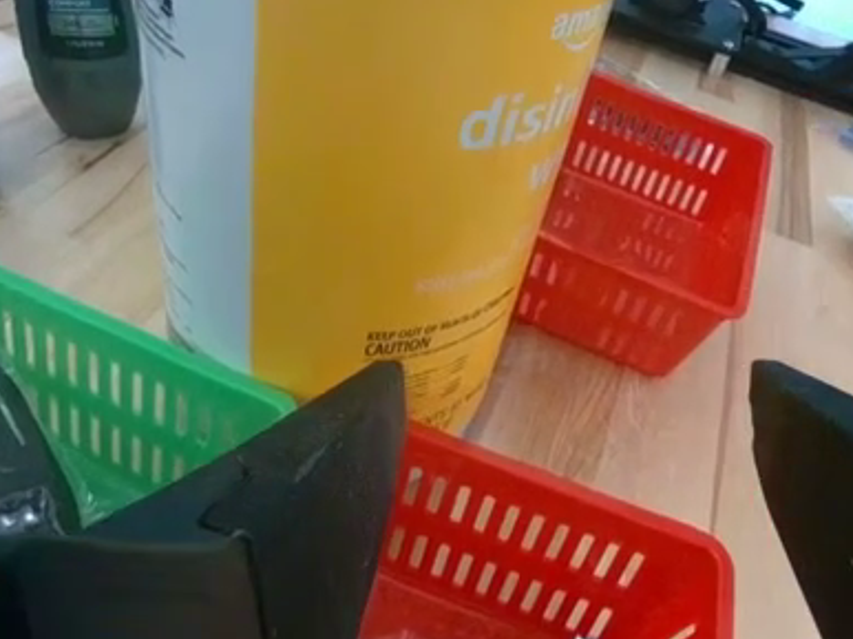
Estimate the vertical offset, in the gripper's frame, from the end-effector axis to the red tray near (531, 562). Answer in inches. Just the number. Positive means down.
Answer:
3.6
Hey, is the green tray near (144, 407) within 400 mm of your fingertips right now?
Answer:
yes
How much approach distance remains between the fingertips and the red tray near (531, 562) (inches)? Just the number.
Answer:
2.6
